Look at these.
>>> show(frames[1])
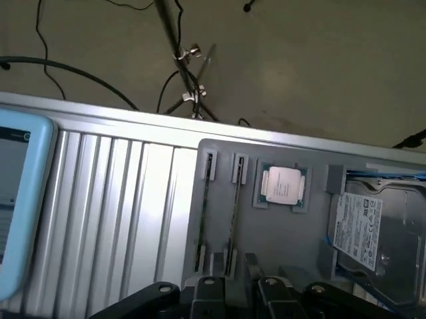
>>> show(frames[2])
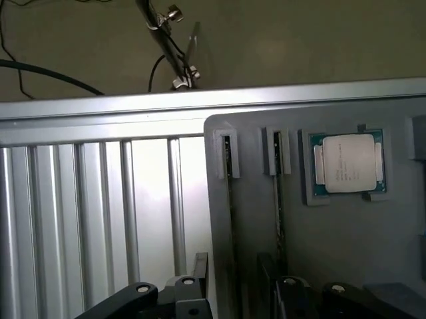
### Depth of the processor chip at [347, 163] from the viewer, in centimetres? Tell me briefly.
Close to 19.0cm.

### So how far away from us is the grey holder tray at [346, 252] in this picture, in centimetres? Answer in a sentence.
The grey holder tray at [346, 252] sits about 20.4cm away.

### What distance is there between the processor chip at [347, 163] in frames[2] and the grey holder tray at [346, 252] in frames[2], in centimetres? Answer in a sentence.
It comes to 7.1cm.

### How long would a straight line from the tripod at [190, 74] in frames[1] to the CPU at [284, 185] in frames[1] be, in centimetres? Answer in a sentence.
That's roughly 40.9cm.

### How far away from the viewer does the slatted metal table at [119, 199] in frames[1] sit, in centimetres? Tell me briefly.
32.1cm, roughly.

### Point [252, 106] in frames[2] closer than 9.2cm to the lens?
no

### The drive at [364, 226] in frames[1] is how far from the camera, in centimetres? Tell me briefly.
24.1cm.

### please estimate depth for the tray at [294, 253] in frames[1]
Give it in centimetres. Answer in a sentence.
Its depth is about 31.6cm.

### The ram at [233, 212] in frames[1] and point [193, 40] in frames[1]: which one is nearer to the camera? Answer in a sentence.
The nearer one is the ram at [233, 212] in frames[1].

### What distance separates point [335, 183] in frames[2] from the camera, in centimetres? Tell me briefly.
Roughly 19.1cm from the viewpoint.

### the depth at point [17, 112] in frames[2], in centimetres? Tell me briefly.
Roughly 21.4cm.

